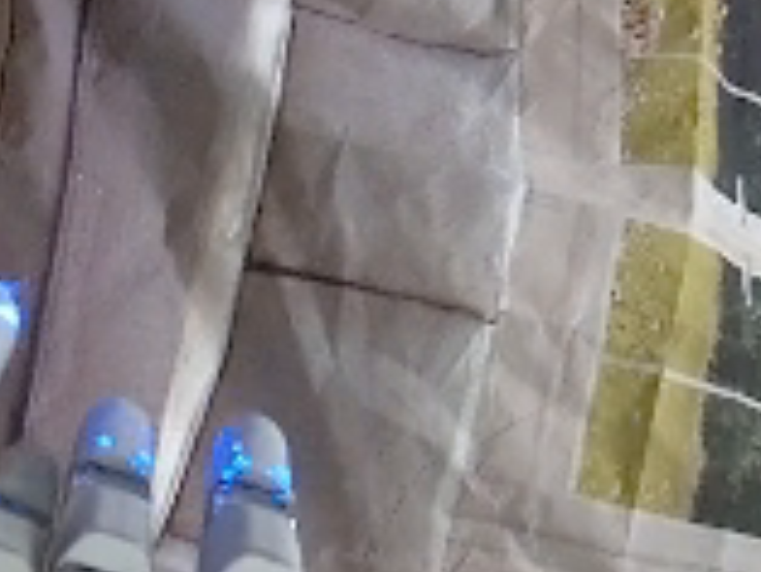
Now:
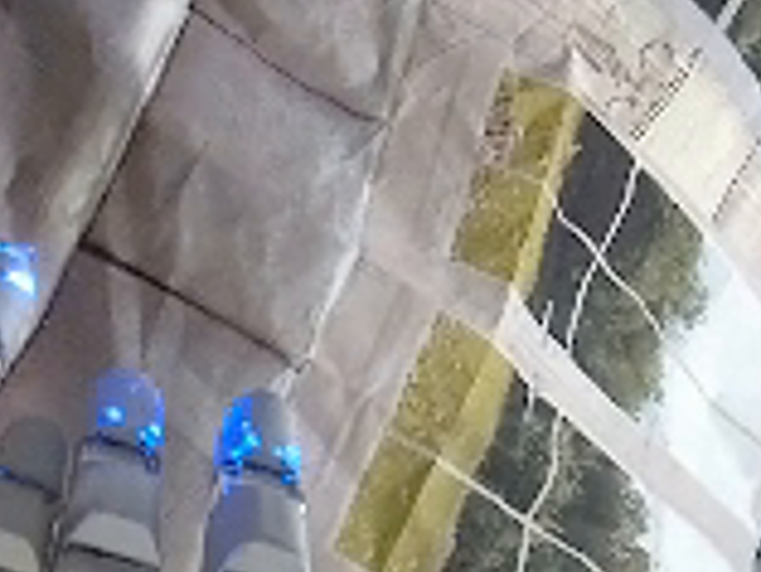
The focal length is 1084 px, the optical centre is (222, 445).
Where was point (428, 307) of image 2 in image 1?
[614, 219]
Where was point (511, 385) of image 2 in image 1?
[722, 274]
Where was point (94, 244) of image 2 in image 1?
[260, 261]
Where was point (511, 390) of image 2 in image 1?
[723, 279]
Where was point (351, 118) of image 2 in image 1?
[480, 59]
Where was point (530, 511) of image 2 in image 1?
out of view
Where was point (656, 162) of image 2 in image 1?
out of view
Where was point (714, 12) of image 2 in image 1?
out of view
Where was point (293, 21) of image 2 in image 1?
out of view
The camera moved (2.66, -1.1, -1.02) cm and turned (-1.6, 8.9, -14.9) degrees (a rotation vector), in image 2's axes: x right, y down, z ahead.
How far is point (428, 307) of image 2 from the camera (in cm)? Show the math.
Match in image 1: (614, 219)
Lens distortion: small, but non-square pixels can throw off triangulation
Depth ~ 65.9 cm
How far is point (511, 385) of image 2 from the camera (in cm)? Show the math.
Match in image 1: (722, 274)
Lens distortion: small, but non-square pixels can throw off triangulation
Depth ~ 68.2 cm
